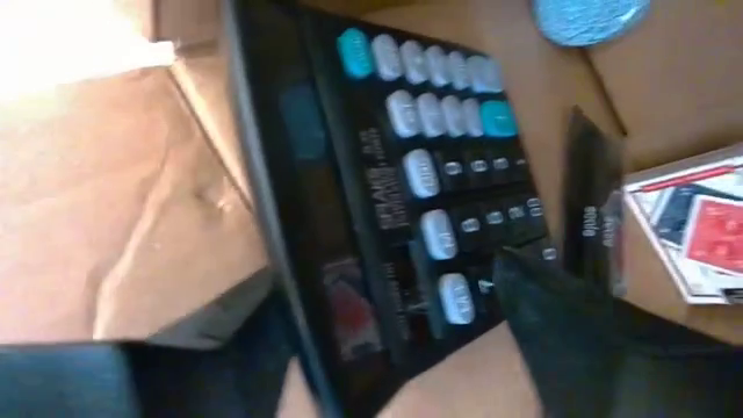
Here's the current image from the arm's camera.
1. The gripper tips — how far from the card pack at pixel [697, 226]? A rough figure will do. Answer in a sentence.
Distance from the claw tips to the card pack at pixel [697, 226] is estimated at 24 cm.
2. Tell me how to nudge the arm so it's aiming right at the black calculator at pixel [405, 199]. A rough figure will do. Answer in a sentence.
In the plane at right angles to the fingers, the tool must move to align with the black calculator at pixel [405, 199] by 0 cm left and 2 cm up.
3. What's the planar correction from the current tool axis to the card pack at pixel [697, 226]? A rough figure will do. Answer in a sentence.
The in-plane displacement from the gripper axis to the card pack at pixel [697, 226] amounts to 20 cm right and 4 cm down.
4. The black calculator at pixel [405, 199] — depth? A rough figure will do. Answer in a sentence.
The camera is separated from the black calculator at pixel [405, 199] by 11 cm.
